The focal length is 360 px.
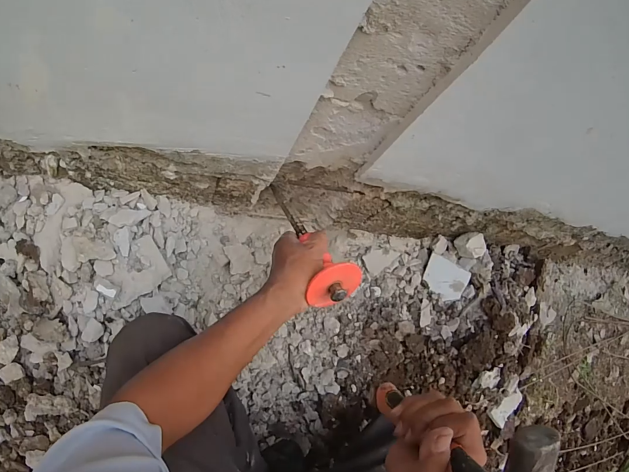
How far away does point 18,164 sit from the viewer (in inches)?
16.72

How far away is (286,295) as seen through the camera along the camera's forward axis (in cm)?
42.8

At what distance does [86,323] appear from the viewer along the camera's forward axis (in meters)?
0.482

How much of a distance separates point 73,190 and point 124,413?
15.77 inches

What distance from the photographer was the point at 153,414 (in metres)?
0.317

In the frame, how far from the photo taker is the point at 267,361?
0.685 meters

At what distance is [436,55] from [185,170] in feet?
1.167

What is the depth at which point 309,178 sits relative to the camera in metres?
0.600

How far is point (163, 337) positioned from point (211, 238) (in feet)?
0.892

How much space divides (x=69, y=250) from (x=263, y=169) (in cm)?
33.5

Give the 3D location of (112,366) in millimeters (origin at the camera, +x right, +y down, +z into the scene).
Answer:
(-256, 174, 394)

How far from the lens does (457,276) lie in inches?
29.35

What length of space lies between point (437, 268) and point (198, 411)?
0.588 m

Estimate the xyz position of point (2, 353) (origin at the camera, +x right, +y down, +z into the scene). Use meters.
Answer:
(-0.497, 0.200, 0.399)

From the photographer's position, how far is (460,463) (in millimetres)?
217

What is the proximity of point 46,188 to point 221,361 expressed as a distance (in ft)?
1.331

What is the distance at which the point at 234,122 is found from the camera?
370 millimetres

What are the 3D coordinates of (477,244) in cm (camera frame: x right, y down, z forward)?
(35.9, 2.0, 73.4)
